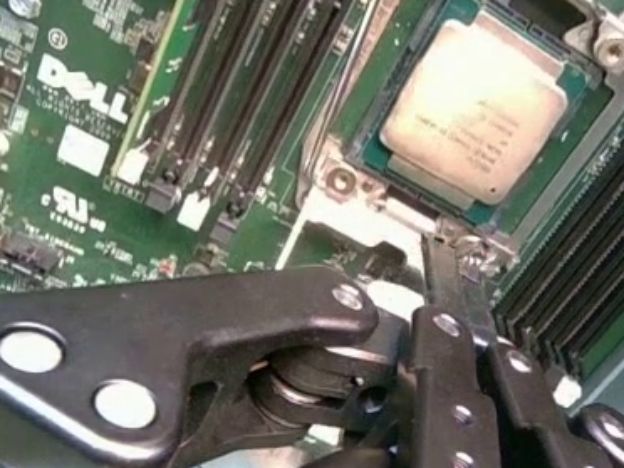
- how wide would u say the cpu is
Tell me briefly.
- Close to 43 mm.
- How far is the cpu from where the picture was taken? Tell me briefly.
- The depth is 183 mm.
